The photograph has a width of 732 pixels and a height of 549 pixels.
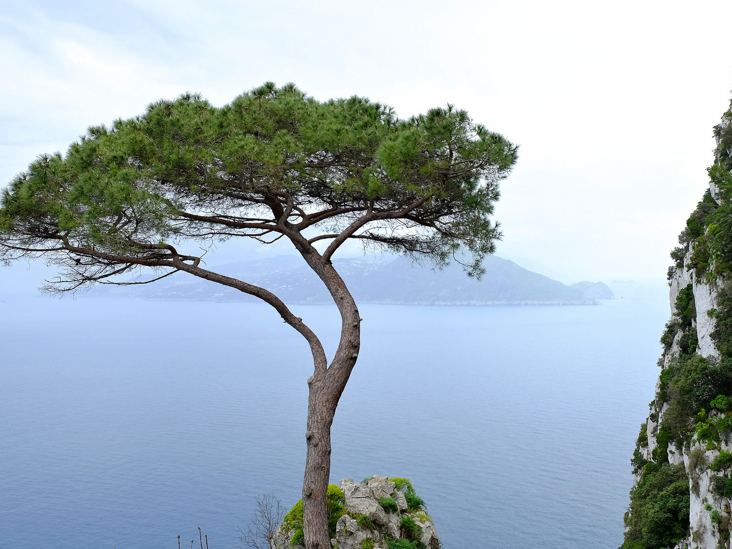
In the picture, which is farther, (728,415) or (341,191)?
(728,415)

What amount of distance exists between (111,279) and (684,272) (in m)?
23.1

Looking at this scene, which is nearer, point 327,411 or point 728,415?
point 327,411

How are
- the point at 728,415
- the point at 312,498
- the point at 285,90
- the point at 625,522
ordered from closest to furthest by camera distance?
the point at 312,498, the point at 285,90, the point at 728,415, the point at 625,522

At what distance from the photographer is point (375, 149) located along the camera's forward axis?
10.5 m

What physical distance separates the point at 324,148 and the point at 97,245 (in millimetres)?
4429

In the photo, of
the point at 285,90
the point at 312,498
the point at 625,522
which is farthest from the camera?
the point at 625,522

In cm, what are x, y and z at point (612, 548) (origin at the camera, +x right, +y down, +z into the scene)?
(1606, 1780, 3405)

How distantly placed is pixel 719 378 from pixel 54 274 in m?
17.9

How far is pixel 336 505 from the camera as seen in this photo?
12.8 metres

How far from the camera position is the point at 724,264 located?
17180mm

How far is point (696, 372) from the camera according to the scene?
16.6 m

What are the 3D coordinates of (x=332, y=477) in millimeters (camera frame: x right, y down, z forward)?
(-2712, 16887, 45435)

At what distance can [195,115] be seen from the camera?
10.5 meters

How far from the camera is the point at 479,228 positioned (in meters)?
11.6

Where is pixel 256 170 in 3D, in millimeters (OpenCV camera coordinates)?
(-2045, -1963, 10363)

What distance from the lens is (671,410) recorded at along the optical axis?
18.5 meters

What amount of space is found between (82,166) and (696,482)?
1764 cm

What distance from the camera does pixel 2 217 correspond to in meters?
10.0

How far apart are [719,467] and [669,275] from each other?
15465 mm

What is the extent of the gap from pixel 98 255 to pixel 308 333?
13.7 feet

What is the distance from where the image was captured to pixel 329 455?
9797 millimetres

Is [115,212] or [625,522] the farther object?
[625,522]
